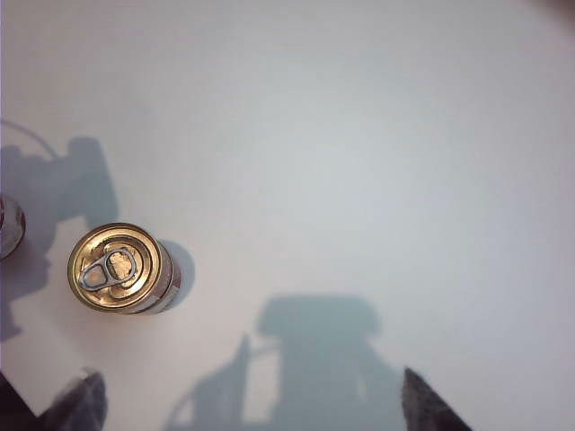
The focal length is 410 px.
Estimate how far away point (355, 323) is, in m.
0.32
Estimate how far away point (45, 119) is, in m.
0.35
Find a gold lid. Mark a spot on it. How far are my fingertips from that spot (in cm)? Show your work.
Where the fingertips would meet: pixel (254, 373), depth ≈ 9.6 cm
Gold lid: pixel (114, 264), depth ≈ 24.9 cm
Ahead = object depth - fingertip depth = 24.9 - 9.6 = 15.3 cm
Right of the fingertips ≈ -9.9 cm
Down from the fingertips ≈ -0.7 cm
Distance = √(ahead² + right² + down²) = √(15.3² + (-9.9)² + (-0.7)²) = 18.2 cm
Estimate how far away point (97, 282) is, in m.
0.24
